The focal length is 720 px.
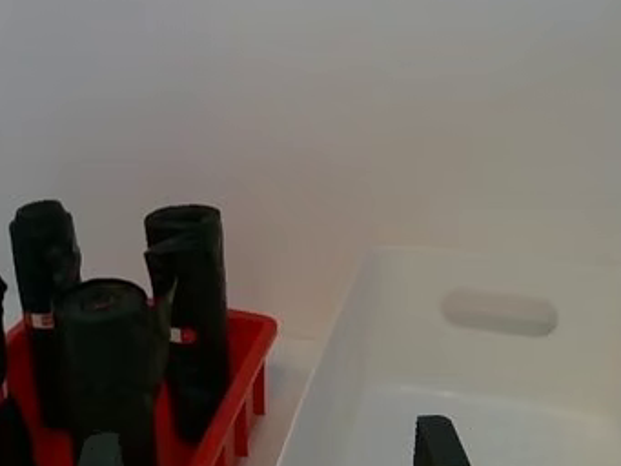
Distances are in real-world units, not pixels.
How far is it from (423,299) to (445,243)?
0.195 ft

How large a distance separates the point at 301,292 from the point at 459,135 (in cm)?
18.6

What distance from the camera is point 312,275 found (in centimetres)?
60.3

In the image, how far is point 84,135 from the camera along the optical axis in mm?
598

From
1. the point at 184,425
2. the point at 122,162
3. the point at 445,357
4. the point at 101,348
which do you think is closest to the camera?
the point at 101,348

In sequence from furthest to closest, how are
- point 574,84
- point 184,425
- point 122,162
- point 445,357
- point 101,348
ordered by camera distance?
1. point 122,162
2. point 445,357
3. point 574,84
4. point 184,425
5. point 101,348

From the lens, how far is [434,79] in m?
0.520

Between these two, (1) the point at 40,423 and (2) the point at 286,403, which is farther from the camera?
(2) the point at 286,403

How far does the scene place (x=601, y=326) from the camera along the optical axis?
50.2 cm

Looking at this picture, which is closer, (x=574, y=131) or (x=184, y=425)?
(x=184, y=425)

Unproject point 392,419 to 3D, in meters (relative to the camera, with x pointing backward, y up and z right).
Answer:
(-0.520, -0.133, 0.058)

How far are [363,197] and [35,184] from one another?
29.6 cm

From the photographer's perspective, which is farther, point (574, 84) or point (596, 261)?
point (596, 261)

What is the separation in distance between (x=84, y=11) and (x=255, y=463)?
14.52 inches

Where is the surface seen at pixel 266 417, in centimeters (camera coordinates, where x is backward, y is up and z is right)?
(-52.3, -13.4, -3.2)

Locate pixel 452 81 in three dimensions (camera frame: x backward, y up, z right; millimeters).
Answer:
(-518, 108, 100)

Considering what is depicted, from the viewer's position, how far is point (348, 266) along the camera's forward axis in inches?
23.30

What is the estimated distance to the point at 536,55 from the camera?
0.499 meters

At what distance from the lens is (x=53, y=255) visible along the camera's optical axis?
437 millimetres

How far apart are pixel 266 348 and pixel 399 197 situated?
16.4 centimetres

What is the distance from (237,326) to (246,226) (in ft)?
0.365

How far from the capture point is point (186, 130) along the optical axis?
22.70 inches

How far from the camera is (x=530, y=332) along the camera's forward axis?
0.519 metres
